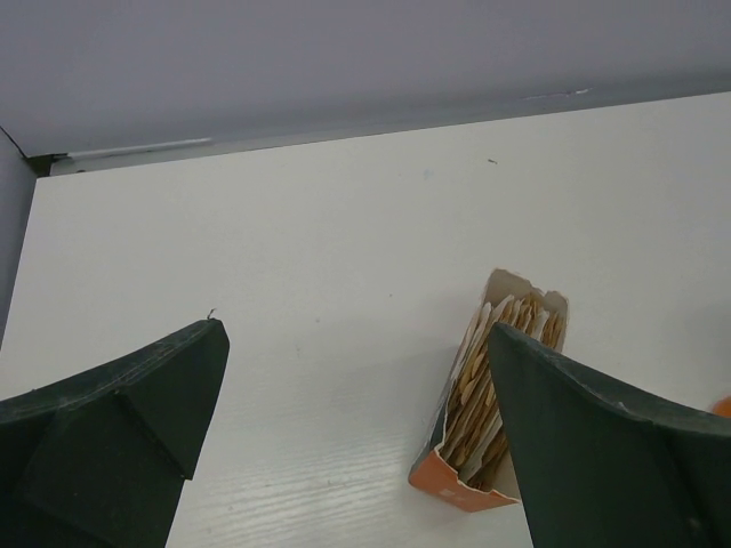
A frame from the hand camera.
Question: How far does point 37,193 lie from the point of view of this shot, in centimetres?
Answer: ~50.0 centimetres

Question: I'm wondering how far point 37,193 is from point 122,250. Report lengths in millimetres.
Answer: ~143 millimetres

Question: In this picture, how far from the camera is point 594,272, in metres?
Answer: ~0.466 metres

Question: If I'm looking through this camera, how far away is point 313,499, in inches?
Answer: ~13.7 inches

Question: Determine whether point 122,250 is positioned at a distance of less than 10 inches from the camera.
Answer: no

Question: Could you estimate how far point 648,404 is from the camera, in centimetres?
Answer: ~8.0 centimetres

